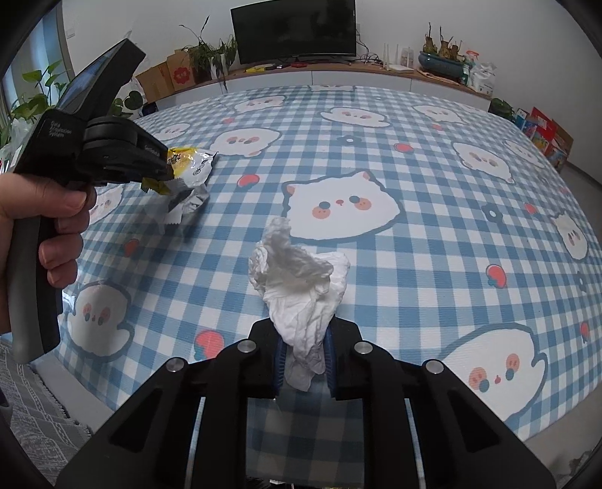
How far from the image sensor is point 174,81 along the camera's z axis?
3.555 feet

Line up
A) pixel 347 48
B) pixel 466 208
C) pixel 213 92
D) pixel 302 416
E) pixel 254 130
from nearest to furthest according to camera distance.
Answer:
1. pixel 302 416
2. pixel 466 208
3. pixel 254 130
4. pixel 347 48
5. pixel 213 92

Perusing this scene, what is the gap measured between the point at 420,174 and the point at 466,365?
19.1 cm

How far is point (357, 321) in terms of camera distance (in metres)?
0.139

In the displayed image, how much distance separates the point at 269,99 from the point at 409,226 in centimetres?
37.7

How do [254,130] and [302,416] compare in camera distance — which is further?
[254,130]

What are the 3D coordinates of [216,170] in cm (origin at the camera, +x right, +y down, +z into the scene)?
(-9.9, -8.7, 25.1)

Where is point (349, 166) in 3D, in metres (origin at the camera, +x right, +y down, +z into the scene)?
(0.050, -0.081, 0.231)

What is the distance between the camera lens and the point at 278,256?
0.100 m

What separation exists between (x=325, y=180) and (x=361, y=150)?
0.074 metres

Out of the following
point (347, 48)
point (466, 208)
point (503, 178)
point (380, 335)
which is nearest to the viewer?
point (380, 335)

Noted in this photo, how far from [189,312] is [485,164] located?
1.235 feet

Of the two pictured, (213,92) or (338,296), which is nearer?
(338,296)

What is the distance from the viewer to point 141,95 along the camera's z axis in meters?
1.110

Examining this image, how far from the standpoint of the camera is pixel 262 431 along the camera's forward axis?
0.101 meters

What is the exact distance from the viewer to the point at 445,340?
0.398 ft

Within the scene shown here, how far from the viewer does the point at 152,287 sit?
165mm

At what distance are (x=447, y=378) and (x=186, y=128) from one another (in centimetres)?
47.8

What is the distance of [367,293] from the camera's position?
0.489 ft

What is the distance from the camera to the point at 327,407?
0.357 feet

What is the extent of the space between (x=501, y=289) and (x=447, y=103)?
0.459 m

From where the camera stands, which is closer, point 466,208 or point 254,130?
point 466,208

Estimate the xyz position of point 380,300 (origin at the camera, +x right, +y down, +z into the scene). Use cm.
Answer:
(5.2, 3.7, 14.5)
